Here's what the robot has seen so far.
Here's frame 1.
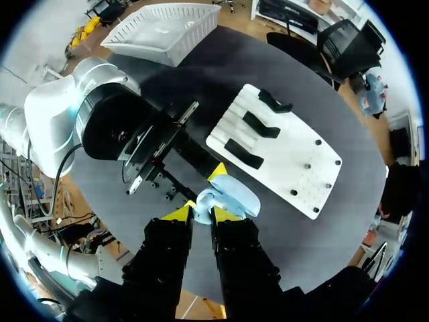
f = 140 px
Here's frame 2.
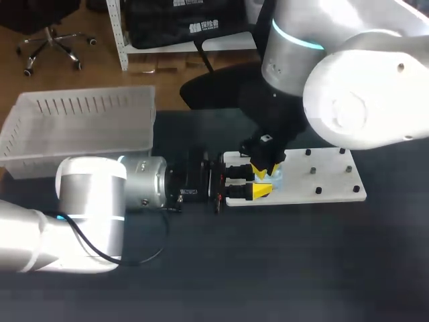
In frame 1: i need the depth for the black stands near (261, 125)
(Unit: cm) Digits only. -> 23.5
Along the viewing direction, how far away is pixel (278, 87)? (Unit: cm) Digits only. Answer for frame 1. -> 26.4
